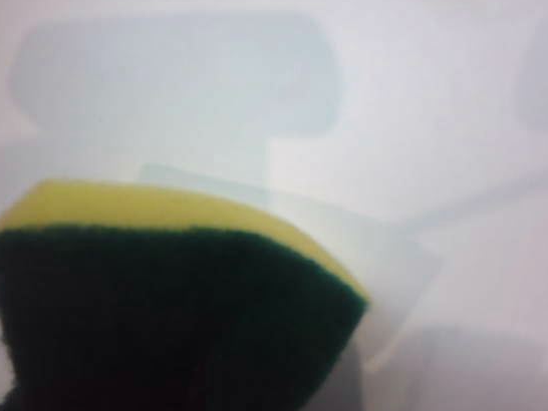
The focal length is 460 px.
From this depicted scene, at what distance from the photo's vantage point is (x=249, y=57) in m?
0.103

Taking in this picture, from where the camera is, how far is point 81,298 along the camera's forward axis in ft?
0.268

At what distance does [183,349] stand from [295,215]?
0.121ft

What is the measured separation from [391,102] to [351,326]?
1.81 inches

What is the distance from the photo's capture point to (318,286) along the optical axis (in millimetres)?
83

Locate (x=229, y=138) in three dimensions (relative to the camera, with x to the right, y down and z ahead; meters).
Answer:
(-0.010, -0.015, 0.104)

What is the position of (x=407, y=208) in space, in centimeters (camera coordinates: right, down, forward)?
(2.8, 0.0, 9.5)

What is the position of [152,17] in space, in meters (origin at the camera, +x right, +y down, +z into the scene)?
(-0.029, -0.045, 0.109)

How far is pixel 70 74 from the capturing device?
0.378 ft

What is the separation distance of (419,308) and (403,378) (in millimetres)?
15

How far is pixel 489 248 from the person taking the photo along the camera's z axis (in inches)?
3.58

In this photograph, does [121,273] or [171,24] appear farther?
[171,24]

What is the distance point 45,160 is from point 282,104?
0.064 meters

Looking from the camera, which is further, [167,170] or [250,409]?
[167,170]

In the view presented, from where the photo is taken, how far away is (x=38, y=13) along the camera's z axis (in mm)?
117

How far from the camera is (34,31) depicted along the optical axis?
11.8 centimetres

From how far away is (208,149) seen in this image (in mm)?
106

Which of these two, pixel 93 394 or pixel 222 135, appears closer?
pixel 93 394

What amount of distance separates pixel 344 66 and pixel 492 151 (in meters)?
0.034

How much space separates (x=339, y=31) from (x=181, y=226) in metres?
0.053

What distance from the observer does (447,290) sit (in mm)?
93
